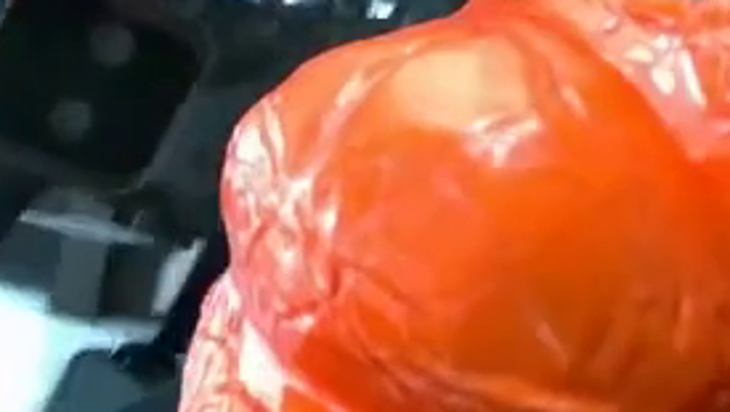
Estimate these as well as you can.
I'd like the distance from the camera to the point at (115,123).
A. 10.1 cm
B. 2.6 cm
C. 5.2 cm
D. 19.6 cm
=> D
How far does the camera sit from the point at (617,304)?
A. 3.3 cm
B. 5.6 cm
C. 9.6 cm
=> B
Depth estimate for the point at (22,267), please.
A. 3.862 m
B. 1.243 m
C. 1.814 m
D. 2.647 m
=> A
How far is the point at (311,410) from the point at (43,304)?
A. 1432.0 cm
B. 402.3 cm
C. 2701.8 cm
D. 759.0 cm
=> B
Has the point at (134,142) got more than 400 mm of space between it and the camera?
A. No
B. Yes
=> A
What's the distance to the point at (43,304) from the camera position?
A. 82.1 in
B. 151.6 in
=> B
